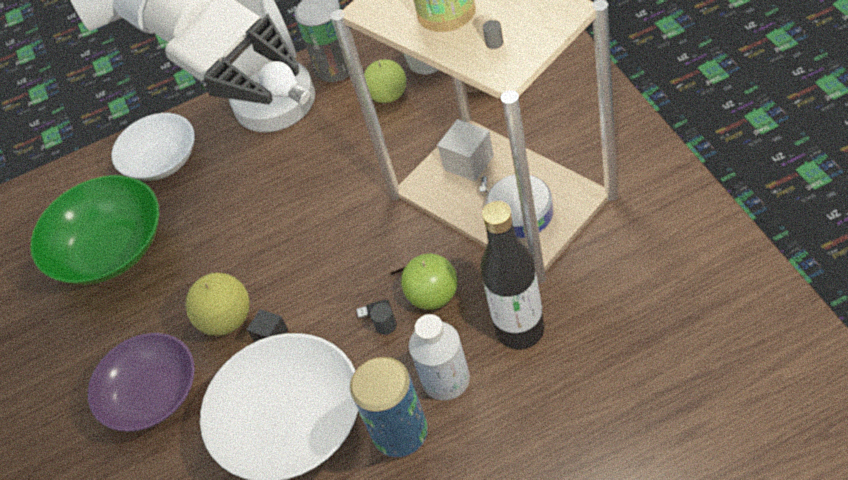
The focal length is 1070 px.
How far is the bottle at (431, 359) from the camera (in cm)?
120.1
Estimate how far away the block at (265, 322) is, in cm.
136.7
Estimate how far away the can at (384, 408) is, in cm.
112.5
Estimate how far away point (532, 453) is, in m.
1.199
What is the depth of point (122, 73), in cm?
274.9
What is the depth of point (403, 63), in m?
1.616
